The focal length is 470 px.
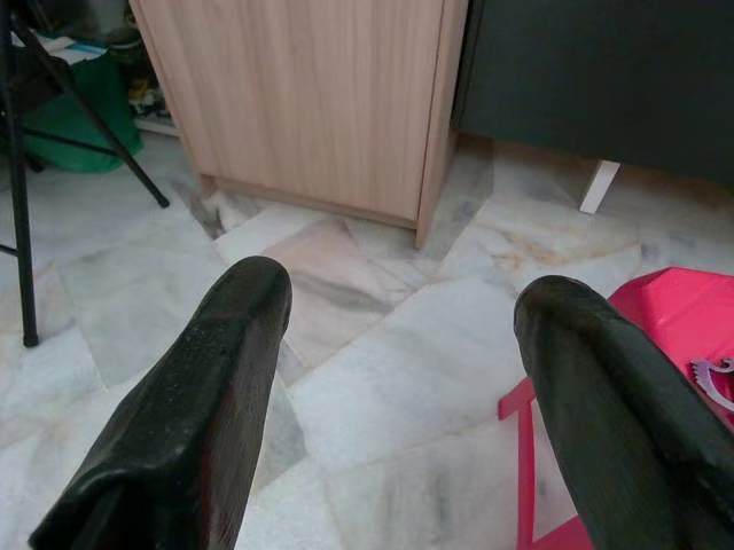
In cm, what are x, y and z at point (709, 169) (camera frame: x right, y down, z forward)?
(64.4, -19.9, 87.1)

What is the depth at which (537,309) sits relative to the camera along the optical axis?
0.09 m

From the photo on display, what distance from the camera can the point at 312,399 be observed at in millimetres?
821

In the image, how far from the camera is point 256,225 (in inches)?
42.62

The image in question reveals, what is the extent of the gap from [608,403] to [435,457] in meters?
0.75

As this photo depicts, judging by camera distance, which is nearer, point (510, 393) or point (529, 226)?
point (510, 393)

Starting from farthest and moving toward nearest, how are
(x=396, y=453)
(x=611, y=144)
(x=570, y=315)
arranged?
(x=611, y=144), (x=396, y=453), (x=570, y=315)

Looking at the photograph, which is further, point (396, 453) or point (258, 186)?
point (258, 186)

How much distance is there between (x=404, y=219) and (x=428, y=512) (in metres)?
0.57

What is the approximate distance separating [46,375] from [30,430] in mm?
102

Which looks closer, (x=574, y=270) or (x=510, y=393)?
(x=510, y=393)

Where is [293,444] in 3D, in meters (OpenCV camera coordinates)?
(-0.128, 0.284, 0.772)

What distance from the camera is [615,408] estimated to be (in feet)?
0.22

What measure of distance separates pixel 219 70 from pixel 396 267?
0.52 metres

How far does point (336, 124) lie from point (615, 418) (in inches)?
33.73

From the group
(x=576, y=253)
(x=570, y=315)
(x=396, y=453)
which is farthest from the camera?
(x=576, y=253)

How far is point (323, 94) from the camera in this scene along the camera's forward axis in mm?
824

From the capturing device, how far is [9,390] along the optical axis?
82.8cm

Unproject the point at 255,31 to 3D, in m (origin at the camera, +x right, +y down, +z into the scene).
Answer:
(-0.192, -0.407, 0.773)

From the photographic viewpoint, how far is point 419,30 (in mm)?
693

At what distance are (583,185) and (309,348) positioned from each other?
824mm

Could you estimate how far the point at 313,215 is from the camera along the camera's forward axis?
110.5 cm

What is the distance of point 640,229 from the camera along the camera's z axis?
1.09 metres
